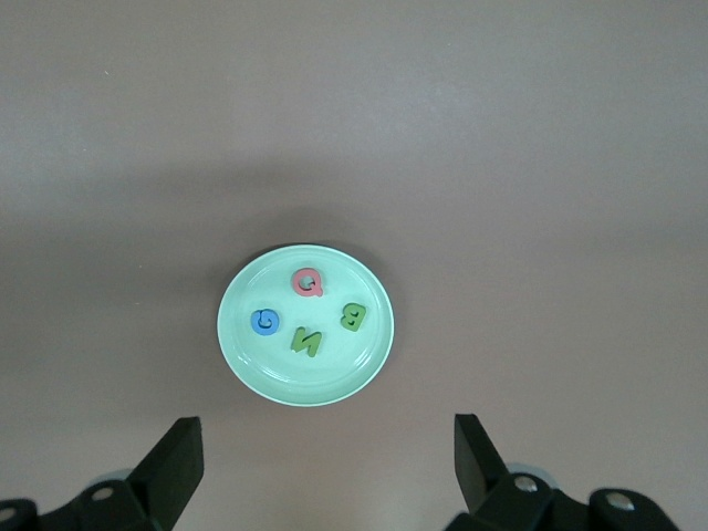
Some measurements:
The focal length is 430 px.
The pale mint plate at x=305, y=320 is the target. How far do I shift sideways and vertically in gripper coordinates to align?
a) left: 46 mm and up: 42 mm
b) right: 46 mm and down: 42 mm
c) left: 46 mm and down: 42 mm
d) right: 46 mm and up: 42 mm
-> c
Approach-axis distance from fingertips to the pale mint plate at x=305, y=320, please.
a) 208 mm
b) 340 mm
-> b
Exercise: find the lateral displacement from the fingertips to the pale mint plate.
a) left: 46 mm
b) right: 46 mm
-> a
